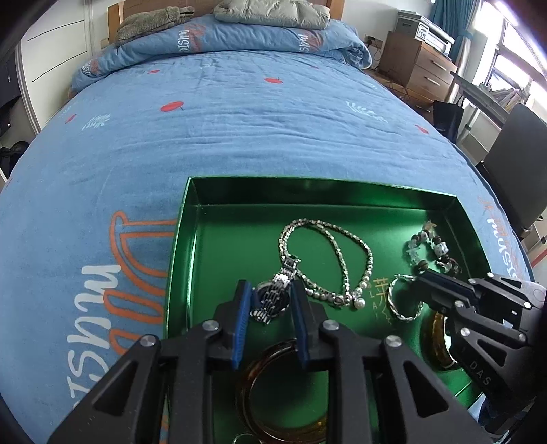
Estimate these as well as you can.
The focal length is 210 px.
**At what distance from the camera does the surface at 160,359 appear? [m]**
0.061 metres

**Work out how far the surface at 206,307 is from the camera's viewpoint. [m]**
0.127 metres

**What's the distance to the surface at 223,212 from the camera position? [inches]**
6.6 inches

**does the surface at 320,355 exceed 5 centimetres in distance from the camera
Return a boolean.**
true

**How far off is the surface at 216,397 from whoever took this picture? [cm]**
9.5 centimetres

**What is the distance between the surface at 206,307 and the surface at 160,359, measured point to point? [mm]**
66 millimetres

